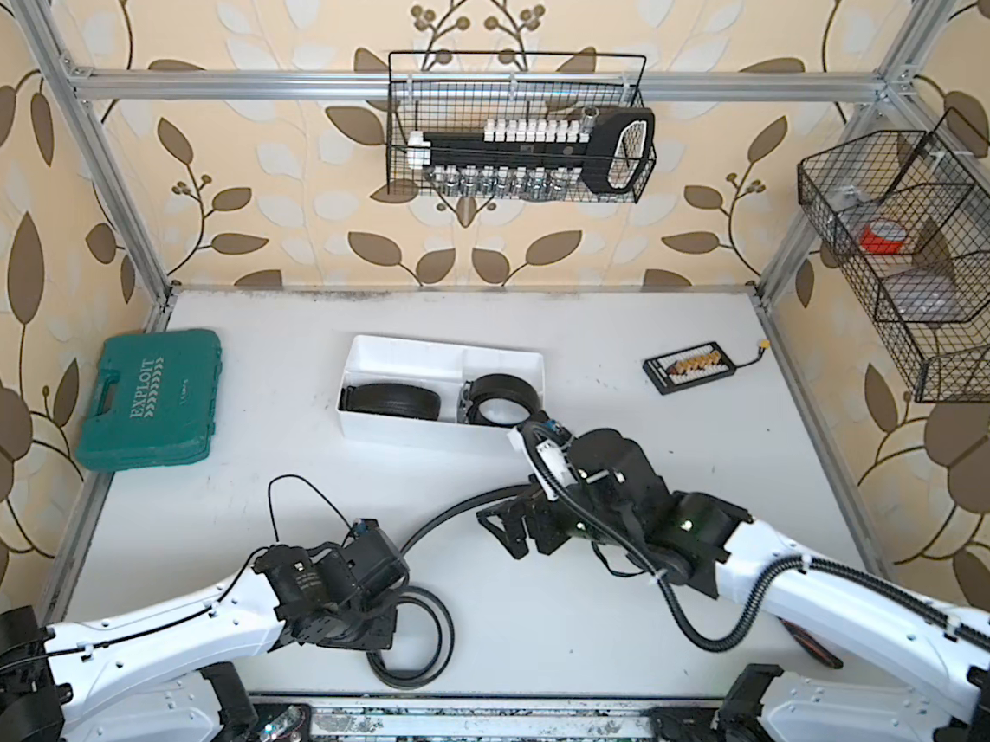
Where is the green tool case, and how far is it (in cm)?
(155, 403), 100.2 cm
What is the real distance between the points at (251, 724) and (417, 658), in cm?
22.4
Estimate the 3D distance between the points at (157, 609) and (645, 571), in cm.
43.3
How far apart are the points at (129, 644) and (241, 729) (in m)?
0.258
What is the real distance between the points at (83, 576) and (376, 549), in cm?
50.4
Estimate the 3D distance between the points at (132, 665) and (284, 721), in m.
0.362
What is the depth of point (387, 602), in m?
0.663
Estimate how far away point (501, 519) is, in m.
0.703
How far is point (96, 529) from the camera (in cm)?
93.2
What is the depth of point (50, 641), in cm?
45.1
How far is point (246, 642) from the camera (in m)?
0.547
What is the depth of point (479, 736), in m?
0.764
